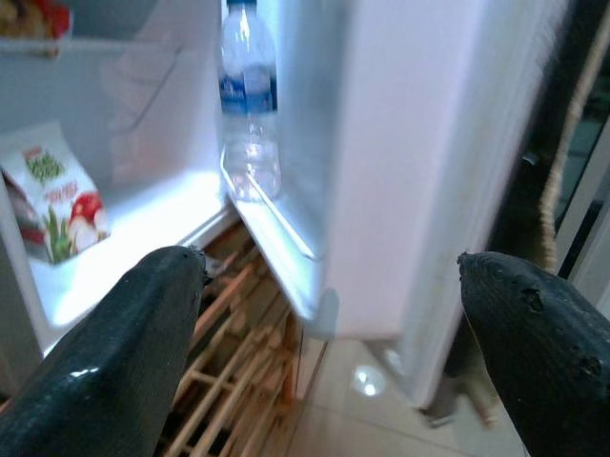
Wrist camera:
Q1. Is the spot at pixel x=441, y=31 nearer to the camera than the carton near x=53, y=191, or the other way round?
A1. the spot at pixel x=441, y=31

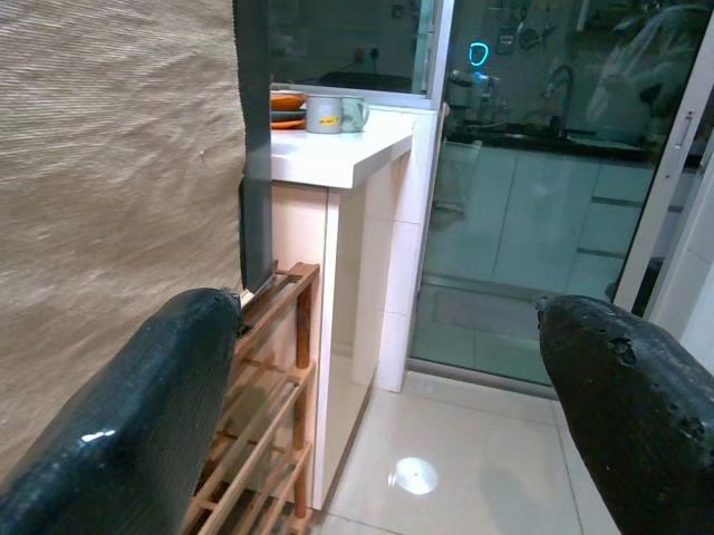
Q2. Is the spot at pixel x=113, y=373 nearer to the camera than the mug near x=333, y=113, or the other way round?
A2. the spot at pixel x=113, y=373

